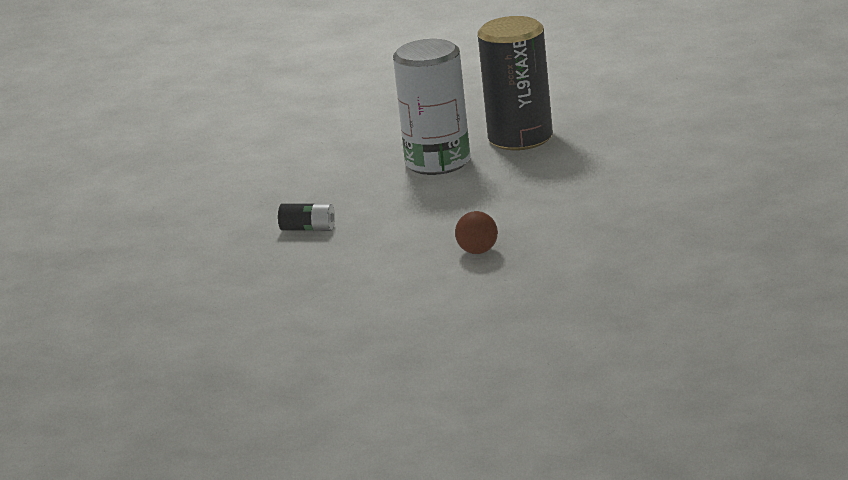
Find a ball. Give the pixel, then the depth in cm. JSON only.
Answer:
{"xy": [476, 232], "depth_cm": 254.9}

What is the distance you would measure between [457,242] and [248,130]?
41.7cm

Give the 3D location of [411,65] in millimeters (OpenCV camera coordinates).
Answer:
(-12, -170, 2701)

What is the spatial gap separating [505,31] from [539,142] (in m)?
0.12

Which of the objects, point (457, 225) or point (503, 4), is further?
point (503, 4)

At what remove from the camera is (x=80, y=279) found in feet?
8.57

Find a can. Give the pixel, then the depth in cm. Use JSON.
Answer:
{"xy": [515, 82], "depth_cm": 275.0}

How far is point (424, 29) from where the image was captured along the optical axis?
3125mm

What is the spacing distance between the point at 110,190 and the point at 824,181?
2.343 feet

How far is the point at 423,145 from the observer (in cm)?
273.5

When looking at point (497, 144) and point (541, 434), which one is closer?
point (541, 434)

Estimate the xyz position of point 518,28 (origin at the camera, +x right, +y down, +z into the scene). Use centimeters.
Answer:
(9.4, -21.0, 275.2)

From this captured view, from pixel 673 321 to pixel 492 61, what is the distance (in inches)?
17.53

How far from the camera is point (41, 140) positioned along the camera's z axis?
293.8 centimetres

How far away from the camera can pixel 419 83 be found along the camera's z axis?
2.71 m

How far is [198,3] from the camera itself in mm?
3281

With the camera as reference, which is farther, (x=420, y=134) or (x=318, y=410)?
(x=420, y=134)

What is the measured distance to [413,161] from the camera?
275.0 centimetres

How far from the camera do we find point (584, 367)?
234.8 centimetres
